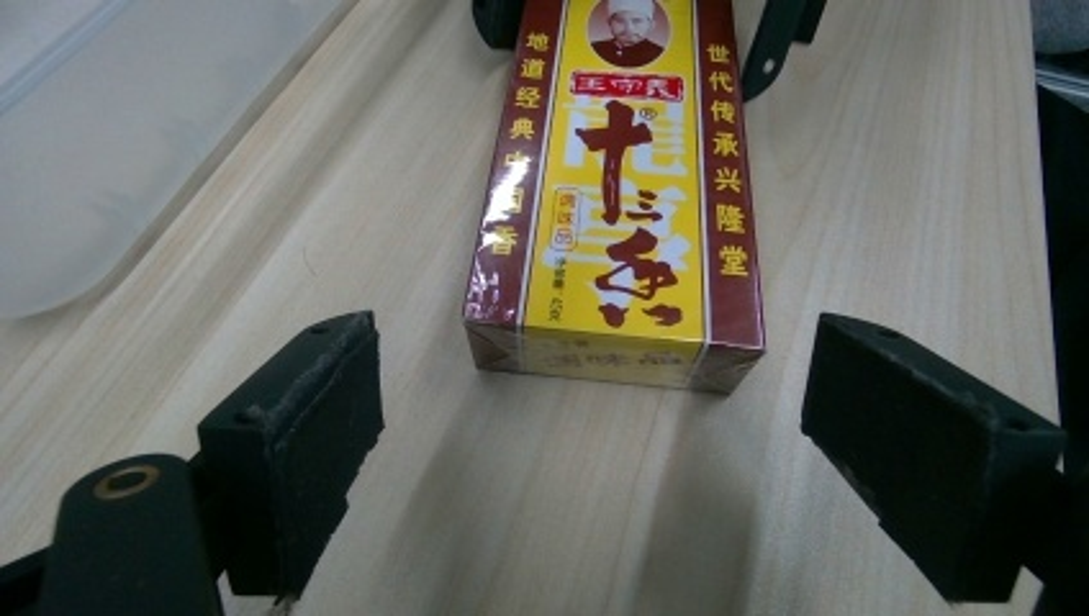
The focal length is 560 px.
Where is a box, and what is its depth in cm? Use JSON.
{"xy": [615, 288], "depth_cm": 11.2}
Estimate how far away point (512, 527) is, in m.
0.114
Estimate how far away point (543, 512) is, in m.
0.116
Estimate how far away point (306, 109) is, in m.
0.170
